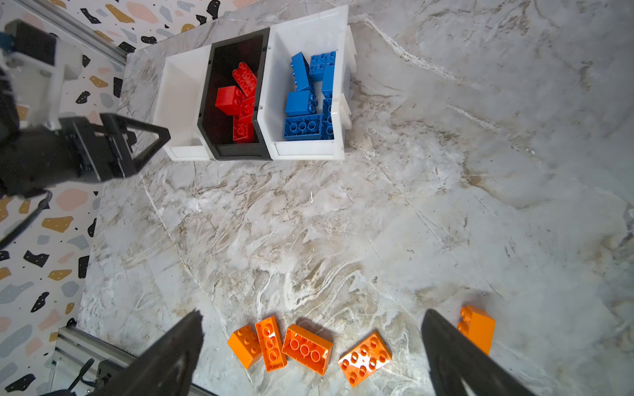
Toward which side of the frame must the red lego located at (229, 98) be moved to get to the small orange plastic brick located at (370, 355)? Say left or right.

Right

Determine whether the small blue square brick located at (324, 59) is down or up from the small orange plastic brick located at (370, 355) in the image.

Up

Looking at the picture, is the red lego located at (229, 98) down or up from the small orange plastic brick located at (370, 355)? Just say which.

Up

